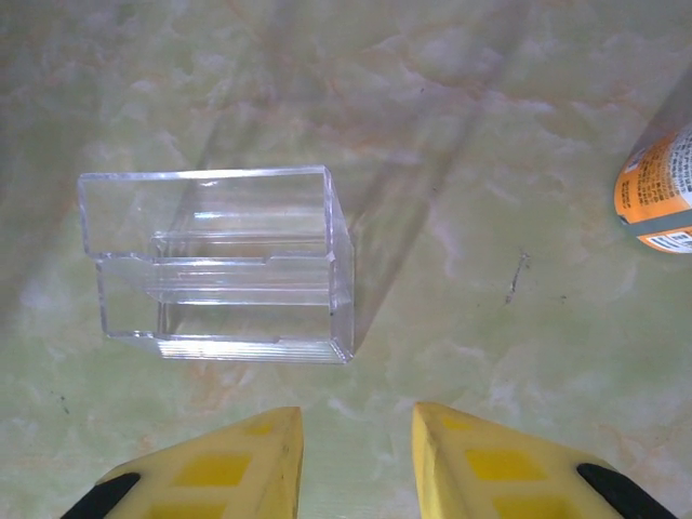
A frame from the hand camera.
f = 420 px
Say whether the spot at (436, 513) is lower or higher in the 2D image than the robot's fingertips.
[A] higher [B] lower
B
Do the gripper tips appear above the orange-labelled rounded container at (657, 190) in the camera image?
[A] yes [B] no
B
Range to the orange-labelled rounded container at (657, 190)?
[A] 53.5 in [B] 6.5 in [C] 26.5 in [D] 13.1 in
B
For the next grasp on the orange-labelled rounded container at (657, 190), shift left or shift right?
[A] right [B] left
A
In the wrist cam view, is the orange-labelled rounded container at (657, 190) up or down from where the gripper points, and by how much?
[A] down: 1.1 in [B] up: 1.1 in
B
